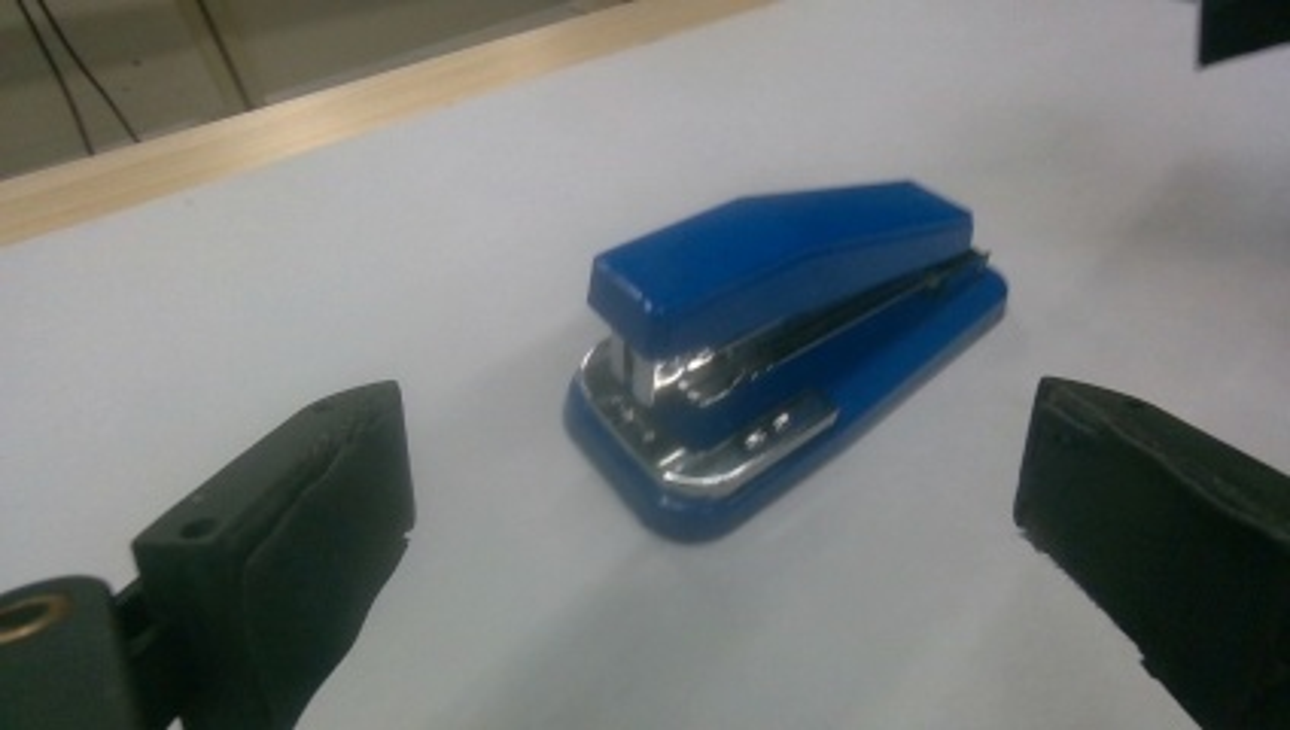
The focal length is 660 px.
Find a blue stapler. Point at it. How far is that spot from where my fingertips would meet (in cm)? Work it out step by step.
Where the fingertips would meet: at (701, 409), depth ≈ 11.4 cm
Blue stapler: at (795, 302), depth ≈ 14.6 cm
Forward = object depth - fingertip depth = 14.6 - 11.4 = 3.2 cm
Right of the fingertips ≈ 2.3 cm
Down from the fingertips ≈ -2.1 cm
Distance = √(forward² + right² + down²) = √(3.2² + 2.3² + (-2.1)²) = 4.5 cm
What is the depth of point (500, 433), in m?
0.17
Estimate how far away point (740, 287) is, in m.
0.13
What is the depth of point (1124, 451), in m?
0.07
